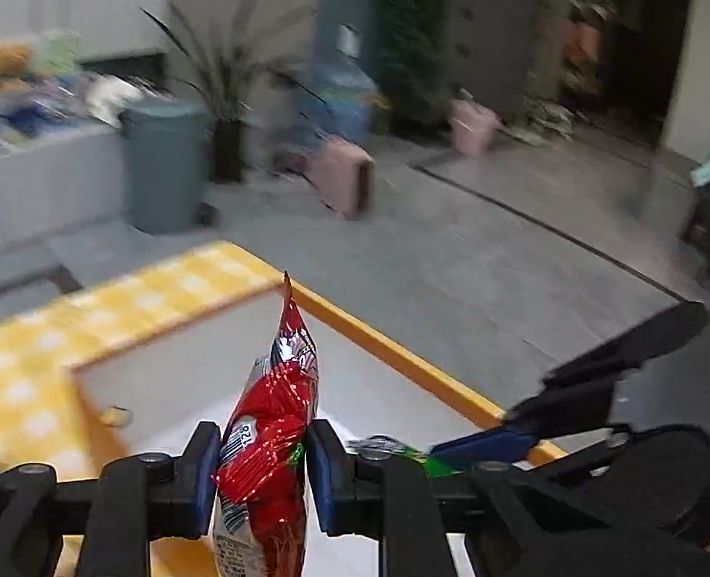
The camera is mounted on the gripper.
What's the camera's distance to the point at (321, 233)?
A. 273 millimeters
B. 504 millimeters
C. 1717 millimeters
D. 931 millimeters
C
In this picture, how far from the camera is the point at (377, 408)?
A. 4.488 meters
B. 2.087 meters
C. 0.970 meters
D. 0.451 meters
D
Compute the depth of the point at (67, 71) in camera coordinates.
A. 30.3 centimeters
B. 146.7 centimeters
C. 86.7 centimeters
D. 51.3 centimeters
B
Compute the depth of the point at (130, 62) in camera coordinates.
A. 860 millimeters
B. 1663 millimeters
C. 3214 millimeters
B
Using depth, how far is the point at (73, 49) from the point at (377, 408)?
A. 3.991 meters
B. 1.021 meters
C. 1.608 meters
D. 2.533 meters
C
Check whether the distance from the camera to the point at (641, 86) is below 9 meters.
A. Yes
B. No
A
